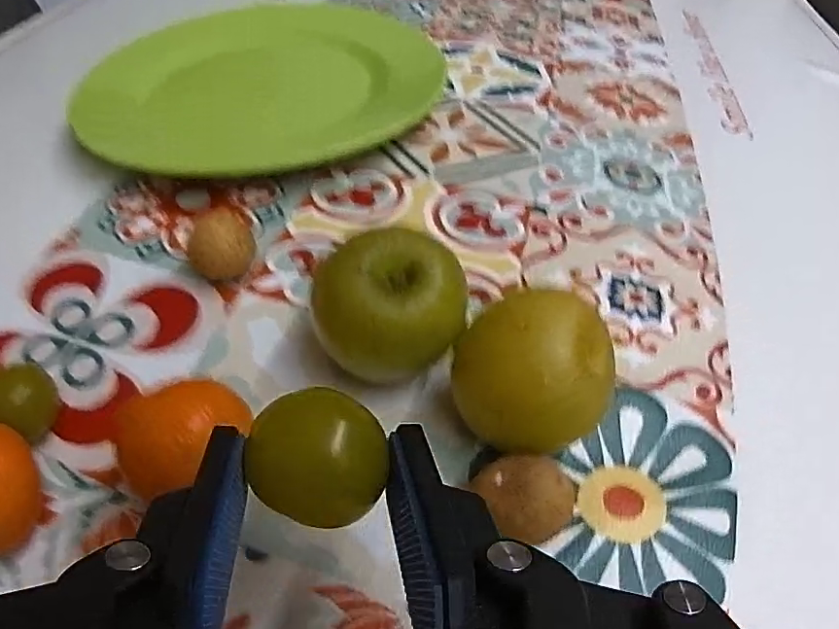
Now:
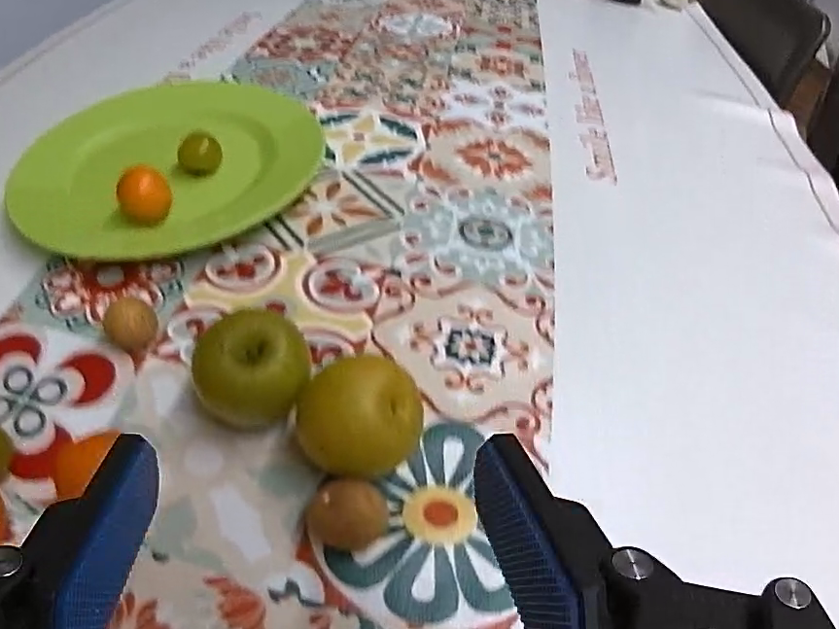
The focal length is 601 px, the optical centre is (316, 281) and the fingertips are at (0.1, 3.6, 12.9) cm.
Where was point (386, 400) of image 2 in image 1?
[581, 343]
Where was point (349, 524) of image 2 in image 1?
[533, 513]
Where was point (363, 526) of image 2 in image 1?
[549, 515]
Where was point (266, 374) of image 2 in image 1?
[420, 307]
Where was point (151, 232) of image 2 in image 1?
[248, 149]
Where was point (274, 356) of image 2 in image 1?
[429, 284]
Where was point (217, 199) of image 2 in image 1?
[324, 119]
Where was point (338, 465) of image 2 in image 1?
[511, 431]
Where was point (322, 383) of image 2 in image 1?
[493, 322]
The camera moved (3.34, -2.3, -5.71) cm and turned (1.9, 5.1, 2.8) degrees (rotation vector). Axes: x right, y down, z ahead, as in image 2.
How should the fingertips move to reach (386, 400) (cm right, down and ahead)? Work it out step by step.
In image 1: (581, 343)
Lens distortion: too large to triangulate
Depth by eye ≈ 20.8 cm
Right of the camera = (x − centre x) × depth / focal length = (386 − 316) × 20.8 / 601 = 2.4 cm
Down from the camera = (y − centre y) × depth / focal length = (400 − 281) × 20.8 / 601 = 4.1 cm
From the fingertips = (right, down, depth) − fingertips = (2.4, 4.1, 20.8) − (0.1, 3.6, 12.9) = (2.3, 0.5, 7.9) cm
Between the fingers? no
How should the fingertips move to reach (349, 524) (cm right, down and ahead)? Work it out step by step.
In image 1: (533, 513)
Lens distortion: too large to triangulate
Depth by eye ≈ 19.7 cm
Right of the camera ≈ 1.1 cm
Down from the camera ≈ 8.5 cm
From the fingertips = (right, down, depth) − fingertips = (1.1, 8.5, 19.7) − (0.1, 3.6, 12.9) = (1.0, 4.9, 6.8) cm
Between the fingers? no
